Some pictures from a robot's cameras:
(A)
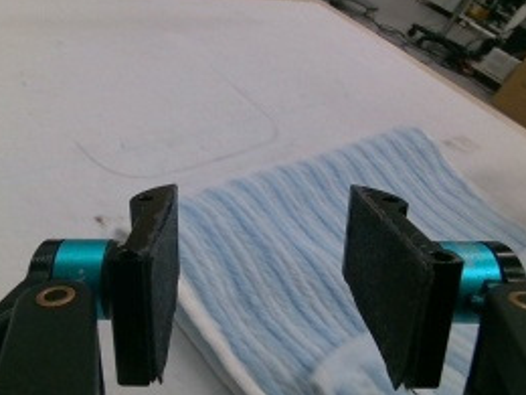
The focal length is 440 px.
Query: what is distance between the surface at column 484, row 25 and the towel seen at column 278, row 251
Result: 421 centimeters.
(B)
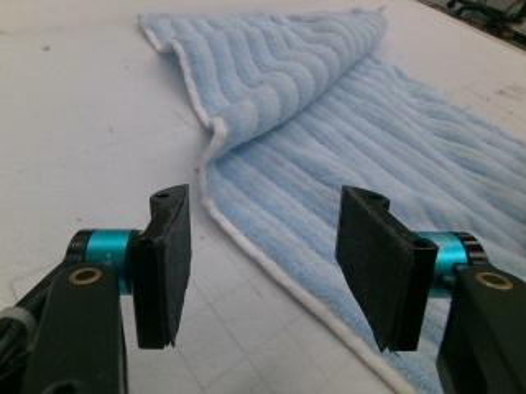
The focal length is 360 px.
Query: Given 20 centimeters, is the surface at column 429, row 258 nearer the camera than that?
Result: Yes.
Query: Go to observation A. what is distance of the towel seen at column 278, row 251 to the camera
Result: 22 centimeters.
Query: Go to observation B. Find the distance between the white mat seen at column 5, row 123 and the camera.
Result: 18 centimeters.
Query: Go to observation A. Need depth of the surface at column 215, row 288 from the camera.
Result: 19 centimeters.
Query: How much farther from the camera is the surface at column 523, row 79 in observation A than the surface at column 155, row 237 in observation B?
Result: 269 centimeters.
